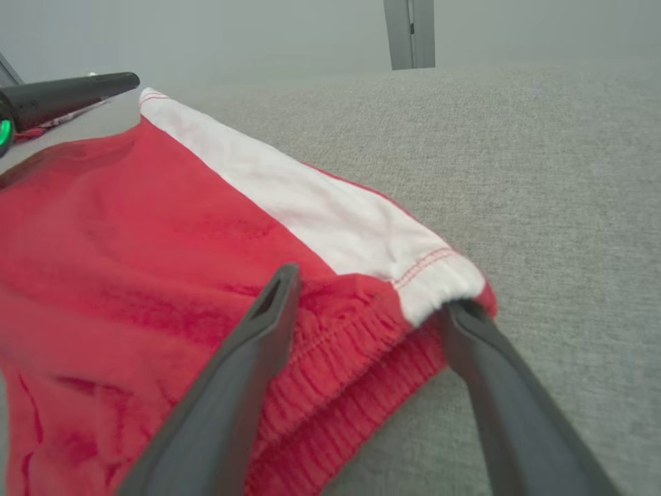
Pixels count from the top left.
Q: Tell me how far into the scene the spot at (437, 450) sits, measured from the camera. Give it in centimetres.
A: Around 9.3 centimetres
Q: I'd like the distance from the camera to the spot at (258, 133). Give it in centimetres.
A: Around 25.1 centimetres
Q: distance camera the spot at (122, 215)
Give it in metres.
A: Around 0.200 metres
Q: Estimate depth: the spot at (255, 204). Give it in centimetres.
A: Around 17.9 centimetres
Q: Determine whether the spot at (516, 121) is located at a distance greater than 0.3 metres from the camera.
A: Nope
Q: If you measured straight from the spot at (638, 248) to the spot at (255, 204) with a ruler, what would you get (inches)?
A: Around 6.5 inches
